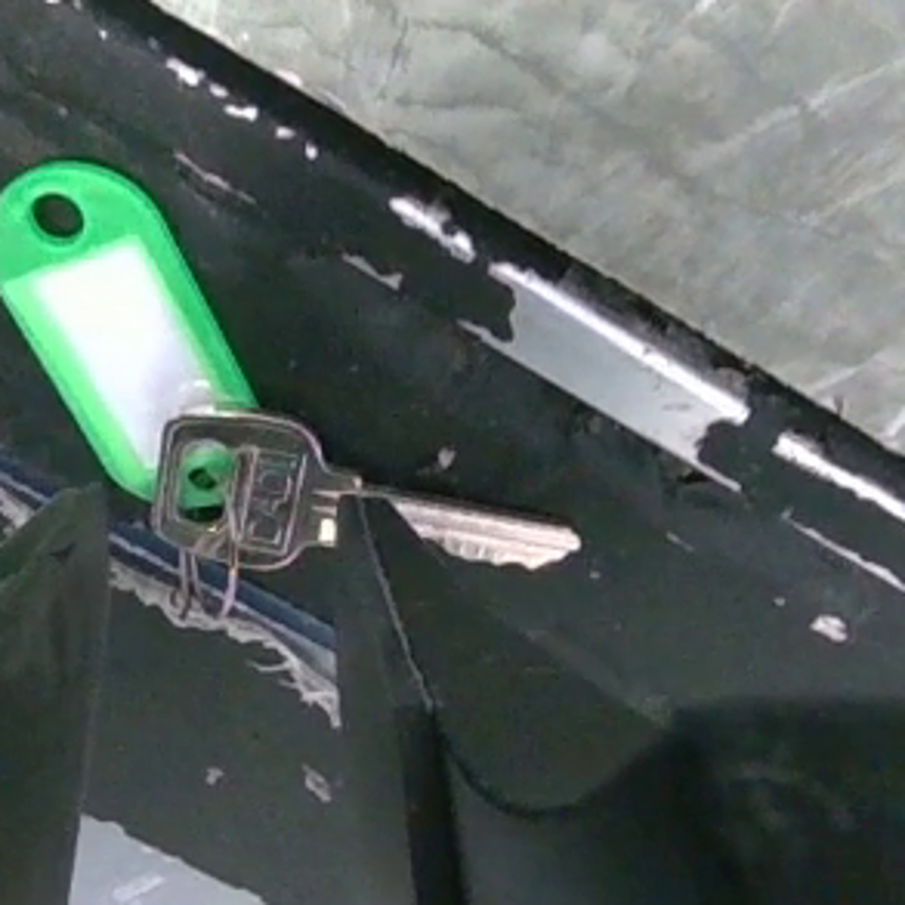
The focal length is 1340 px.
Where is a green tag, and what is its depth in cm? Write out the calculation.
Pixel: (91, 273)
Opposite edges: (30, 170), (177, 416)
Span in pixels = √((177 - 30)² + (416 - 170)²) = 287 px
Real span ≈ 3.5 cm
Distance = focal length × real span / span in pixels = 1340 × 3.5 / 287 = 16.3 cm
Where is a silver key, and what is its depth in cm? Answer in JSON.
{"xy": [245, 511], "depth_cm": 16.5}
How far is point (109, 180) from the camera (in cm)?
15.0
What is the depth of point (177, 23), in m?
0.142
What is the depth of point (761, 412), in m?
0.154
